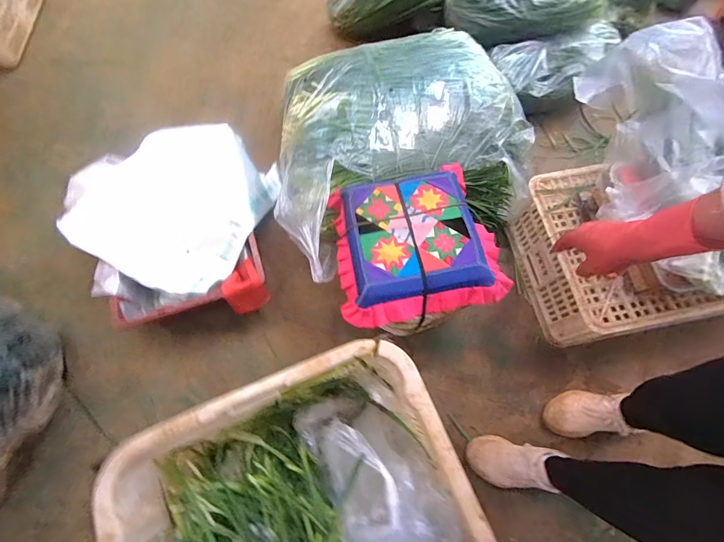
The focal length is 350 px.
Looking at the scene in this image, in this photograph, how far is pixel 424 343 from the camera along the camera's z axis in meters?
0.878

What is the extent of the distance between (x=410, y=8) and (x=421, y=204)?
0.770 meters

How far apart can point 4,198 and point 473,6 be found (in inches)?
54.34

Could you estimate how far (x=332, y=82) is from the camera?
873mm

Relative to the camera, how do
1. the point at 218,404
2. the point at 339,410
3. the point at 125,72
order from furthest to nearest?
1. the point at 125,72
2. the point at 339,410
3. the point at 218,404

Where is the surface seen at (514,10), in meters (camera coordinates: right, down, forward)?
(0.427, -0.730, 0.987)

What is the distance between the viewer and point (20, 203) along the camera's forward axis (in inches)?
37.36

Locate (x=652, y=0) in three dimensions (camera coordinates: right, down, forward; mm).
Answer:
(927, -864, 1122)

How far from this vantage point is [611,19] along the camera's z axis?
45.33 inches

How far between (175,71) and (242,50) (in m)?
0.228

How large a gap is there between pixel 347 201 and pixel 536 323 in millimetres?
572

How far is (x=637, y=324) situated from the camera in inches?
28.54

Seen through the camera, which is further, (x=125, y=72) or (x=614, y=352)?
(x=125, y=72)

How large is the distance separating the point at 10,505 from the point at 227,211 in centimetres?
76.9

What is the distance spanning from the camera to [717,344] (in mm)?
852

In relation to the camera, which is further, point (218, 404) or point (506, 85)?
point (506, 85)

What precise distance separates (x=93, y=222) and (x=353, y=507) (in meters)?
0.819

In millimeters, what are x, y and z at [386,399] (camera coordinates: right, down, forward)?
(40, 208, 572)

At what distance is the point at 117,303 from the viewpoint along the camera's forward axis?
2.624ft

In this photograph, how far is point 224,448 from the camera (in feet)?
2.256

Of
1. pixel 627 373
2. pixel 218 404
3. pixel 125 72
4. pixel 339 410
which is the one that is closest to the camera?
pixel 218 404

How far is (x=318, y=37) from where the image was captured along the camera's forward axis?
119.8 centimetres

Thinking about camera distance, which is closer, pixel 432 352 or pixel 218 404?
pixel 218 404
